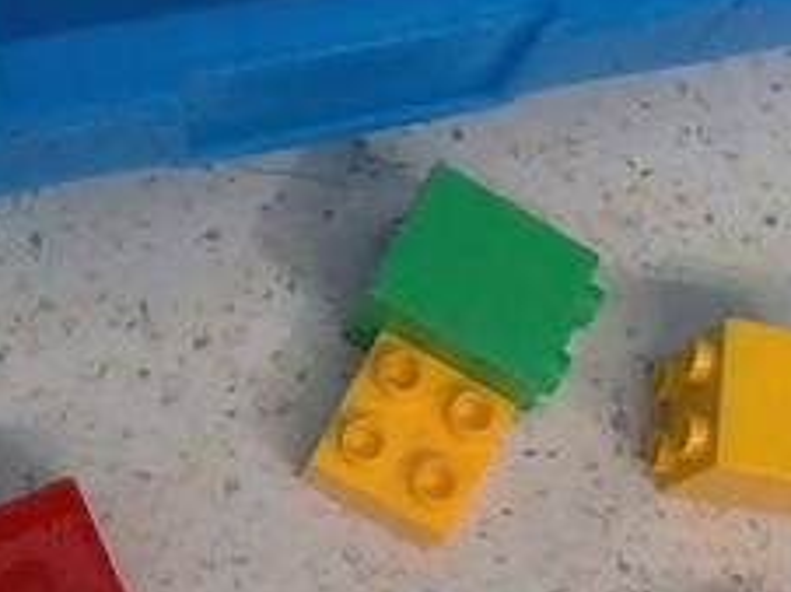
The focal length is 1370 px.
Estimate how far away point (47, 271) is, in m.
0.28
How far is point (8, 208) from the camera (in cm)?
28.1
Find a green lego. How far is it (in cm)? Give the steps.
Location: (488, 288)
Endpoints: (391, 248), (567, 341)
Apparent size = sqrt((567 - 391)^2 + (341 - 248)^2) = 199 px
Physical size: about 3.9 cm
Depth = focal length * physical size / apparent size = 1370 * 3.9 / 199 = 26.8 cm
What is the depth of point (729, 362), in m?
0.28
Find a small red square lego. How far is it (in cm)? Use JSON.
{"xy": [22, 579], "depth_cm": 24.7}
